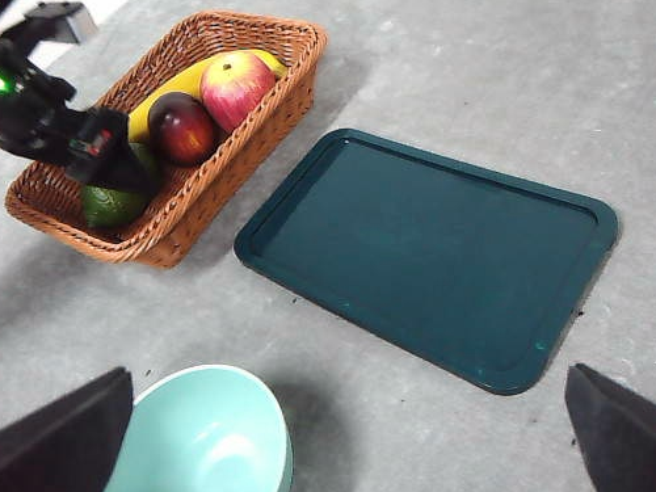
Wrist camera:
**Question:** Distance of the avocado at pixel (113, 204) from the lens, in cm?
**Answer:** 51.2cm.

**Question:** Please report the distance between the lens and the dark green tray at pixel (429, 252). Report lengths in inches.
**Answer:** 17.3in.

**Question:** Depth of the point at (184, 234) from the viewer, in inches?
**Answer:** 19.6in.

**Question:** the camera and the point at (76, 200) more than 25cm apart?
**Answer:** Yes.

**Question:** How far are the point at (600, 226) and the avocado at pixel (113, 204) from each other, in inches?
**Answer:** 15.2in.

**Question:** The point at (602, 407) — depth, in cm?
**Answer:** 10.4cm.

